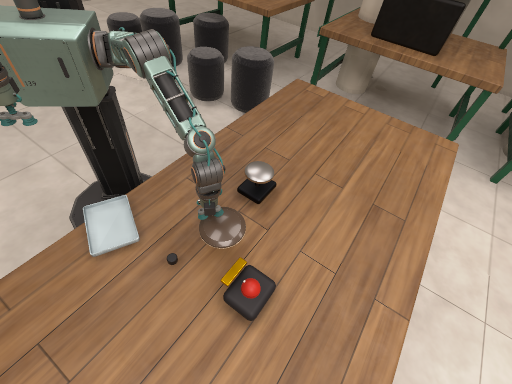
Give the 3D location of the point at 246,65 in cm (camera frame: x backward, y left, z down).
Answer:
(-249.4, 8.8, -117.6)

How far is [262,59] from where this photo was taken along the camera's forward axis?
2.516 metres

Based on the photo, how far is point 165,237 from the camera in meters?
0.879

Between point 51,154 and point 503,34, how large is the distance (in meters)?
5.381

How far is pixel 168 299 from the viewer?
0.751 m

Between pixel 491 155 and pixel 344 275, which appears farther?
pixel 491 155

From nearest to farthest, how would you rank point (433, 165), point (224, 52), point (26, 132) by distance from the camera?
1. point (433, 165)
2. point (26, 132)
3. point (224, 52)

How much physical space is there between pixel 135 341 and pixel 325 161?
0.967 metres

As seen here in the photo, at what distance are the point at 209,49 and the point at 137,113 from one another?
0.993m

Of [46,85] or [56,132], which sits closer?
[46,85]

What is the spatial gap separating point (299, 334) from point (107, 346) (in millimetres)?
489

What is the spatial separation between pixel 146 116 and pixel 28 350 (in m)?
2.380

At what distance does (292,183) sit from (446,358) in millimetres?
1364

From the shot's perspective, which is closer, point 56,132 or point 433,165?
point 433,165

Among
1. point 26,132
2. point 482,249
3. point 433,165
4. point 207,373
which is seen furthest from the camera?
point 26,132

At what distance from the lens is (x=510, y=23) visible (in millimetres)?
3423

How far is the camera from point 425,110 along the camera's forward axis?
3.319 m

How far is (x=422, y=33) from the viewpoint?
230.2cm

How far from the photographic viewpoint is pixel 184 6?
198.82 inches

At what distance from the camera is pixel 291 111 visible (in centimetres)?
146.3

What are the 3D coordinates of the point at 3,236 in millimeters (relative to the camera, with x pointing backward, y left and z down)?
(-1689, 1589, 280)

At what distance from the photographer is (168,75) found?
67.1 centimetres

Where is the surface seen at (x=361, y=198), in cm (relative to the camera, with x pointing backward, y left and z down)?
(-108.3, -42.6, 2.6)
